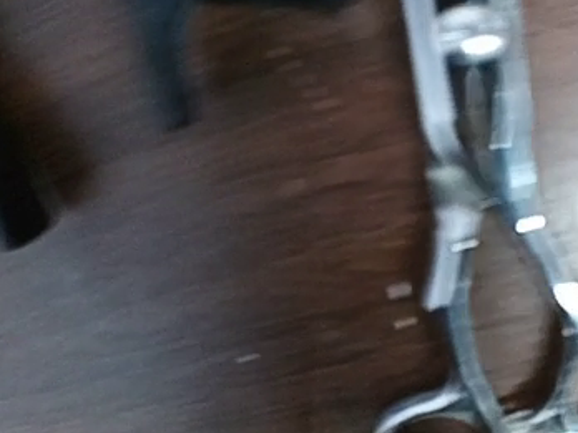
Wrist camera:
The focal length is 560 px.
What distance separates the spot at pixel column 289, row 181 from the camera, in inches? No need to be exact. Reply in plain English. The z-distance from the camera to the spot at pixel column 289, row 181 is 3 in.
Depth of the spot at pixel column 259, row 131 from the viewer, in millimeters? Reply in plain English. In this image, the depth of the spot at pixel column 259, row 131 is roughly 78 mm.
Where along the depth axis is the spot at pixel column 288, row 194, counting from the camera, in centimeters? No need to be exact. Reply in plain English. The depth of the spot at pixel column 288, row 194 is 8 cm.
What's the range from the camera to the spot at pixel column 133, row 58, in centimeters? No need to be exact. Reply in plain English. The estimated depth of the spot at pixel column 133, row 58 from the camera is 8 cm.
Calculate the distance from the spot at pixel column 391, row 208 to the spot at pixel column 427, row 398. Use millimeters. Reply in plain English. The spot at pixel column 427, row 398 lies at a distance from the spot at pixel column 391, row 208 of about 35 mm.
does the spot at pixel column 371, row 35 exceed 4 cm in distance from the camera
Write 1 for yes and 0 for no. 1
